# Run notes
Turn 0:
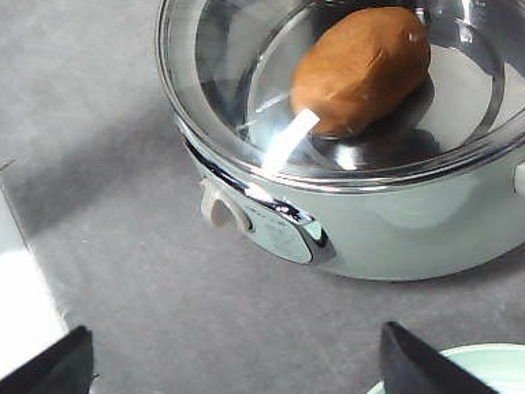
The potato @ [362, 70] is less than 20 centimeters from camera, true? No
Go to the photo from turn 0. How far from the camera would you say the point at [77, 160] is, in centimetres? Looks like 51.5 centimeters.
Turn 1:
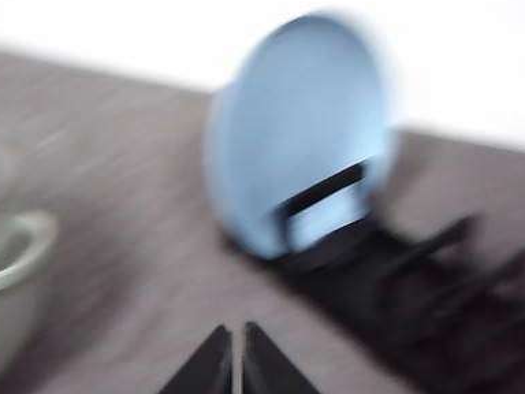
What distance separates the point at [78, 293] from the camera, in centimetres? Depth: 51.2 centimeters.
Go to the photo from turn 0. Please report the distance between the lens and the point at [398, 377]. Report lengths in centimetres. It's about 11.2 centimeters away.
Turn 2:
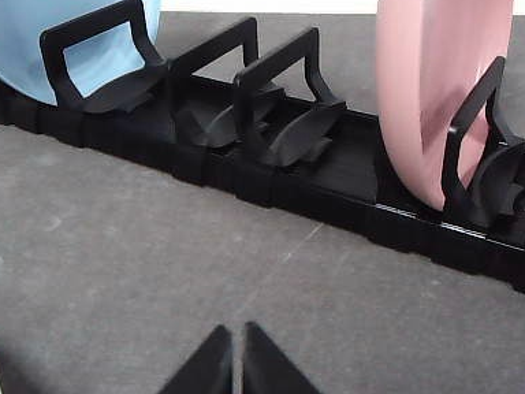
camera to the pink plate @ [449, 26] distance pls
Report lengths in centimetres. Depth: 37.5 centimeters.
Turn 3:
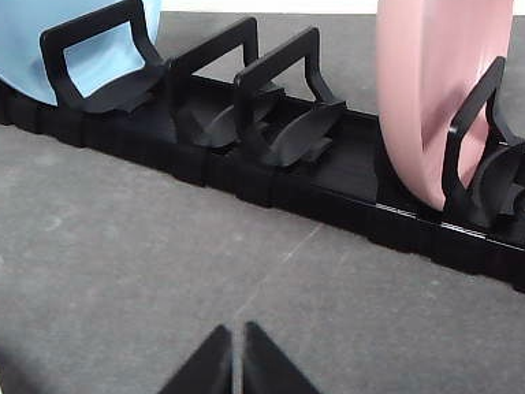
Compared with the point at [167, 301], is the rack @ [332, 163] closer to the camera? No
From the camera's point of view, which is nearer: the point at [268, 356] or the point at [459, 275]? The point at [268, 356], I think.
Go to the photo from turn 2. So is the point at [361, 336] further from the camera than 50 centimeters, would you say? No
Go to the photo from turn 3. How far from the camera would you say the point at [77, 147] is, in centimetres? It's roughly 43.8 centimeters from the lens.
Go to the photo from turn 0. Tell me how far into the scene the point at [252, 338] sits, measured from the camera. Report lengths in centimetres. It's about 40.3 centimeters away.
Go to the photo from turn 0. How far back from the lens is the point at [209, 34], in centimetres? Depth: 38.2 centimeters.
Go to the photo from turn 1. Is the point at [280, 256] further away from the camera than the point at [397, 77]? No
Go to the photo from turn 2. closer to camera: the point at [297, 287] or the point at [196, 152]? The closer one is the point at [297, 287].
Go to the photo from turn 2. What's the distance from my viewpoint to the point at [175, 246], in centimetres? 34.2 centimeters, roughly.
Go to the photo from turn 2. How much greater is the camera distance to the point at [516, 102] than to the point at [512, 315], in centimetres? Just about 20.2 centimeters.
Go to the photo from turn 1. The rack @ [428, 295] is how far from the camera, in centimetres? It's roughly 50.9 centimeters from the lens.
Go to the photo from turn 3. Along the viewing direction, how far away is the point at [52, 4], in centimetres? About 46.1 centimeters from the camera.
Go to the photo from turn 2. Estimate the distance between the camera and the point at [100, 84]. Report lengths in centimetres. It's about 47.8 centimeters away.
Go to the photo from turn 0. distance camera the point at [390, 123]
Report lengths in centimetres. Roughly 39.4 centimeters.
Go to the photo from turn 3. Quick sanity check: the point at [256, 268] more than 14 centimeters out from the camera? Yes
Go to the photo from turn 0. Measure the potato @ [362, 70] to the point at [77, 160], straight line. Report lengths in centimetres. Best guess: 27.4 centimeters.
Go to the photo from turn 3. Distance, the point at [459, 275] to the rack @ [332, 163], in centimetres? roughly 12.2 centimeters
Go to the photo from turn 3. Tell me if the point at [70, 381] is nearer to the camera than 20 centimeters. No
